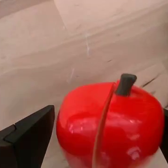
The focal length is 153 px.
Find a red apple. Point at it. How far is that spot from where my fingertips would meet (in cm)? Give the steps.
Where the fingertips would meet: at (104, 110), depth ~ 10.9 cm
Red apple: at (110, 125), depth ~ 7.0 cm
Forward = object depth - fingertip depth = 7.0 - 10.9 = -3.9 cm
Right of the fingertips ~ -0.1 cm
Down from the fingertips ~ 0.0 cm
Straight-line distance = sqrt(forward**2 + right**2 + down**2) = sqrt((-3.9)**2 + (-0.1)**2 + 0.0**2) = 3.9 cm
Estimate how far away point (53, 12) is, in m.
0.12
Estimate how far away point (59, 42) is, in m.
0.12
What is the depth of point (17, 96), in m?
0.12
